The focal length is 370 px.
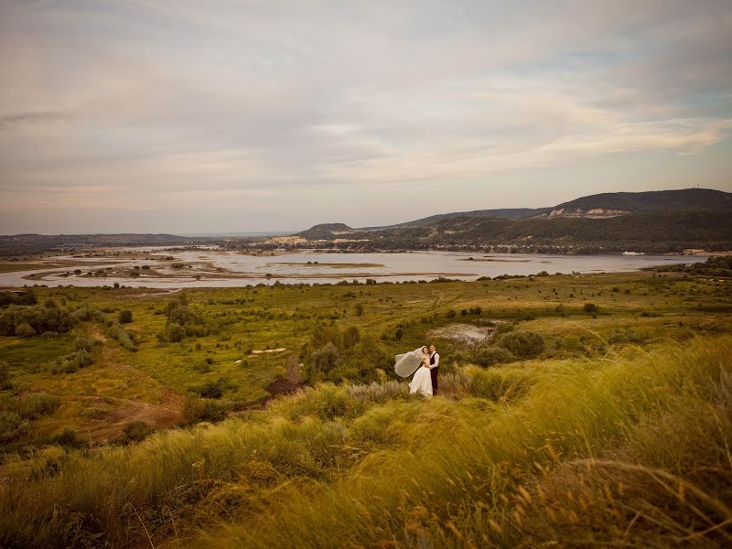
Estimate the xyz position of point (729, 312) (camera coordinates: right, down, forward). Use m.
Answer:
(30.88, 3.28, 32.20)

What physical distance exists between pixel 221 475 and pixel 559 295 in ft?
172

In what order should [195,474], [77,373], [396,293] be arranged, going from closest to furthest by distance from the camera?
1. [195,474]
2. [77,373]
3. [396,293]

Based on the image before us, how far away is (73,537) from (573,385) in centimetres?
569

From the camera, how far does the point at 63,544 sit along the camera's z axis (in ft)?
12.5

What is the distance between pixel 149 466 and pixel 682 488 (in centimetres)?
675

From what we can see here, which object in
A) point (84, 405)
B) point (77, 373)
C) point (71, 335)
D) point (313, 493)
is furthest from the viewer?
point (71, 335)

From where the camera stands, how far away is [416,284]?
65944 mm

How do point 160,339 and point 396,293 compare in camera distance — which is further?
point 396,293

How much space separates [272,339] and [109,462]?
24.5m

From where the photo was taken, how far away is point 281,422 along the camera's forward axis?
7928 millimetres

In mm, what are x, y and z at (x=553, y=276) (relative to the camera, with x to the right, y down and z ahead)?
(34582, 533, 69472)

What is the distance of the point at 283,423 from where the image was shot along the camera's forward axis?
7.79 m

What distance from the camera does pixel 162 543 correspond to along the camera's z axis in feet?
13.3

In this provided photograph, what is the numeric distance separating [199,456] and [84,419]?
43.8 ft

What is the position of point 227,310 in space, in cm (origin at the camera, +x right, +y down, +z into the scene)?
(-1675, 443, 4444)

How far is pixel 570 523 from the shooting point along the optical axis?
73.0 inches

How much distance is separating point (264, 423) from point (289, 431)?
90.9 inches

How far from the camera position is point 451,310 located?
3897cm

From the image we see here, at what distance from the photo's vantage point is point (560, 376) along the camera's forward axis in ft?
16.8

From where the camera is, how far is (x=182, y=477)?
5549 millimetres

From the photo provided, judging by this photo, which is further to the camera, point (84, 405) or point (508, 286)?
point (508, 286)
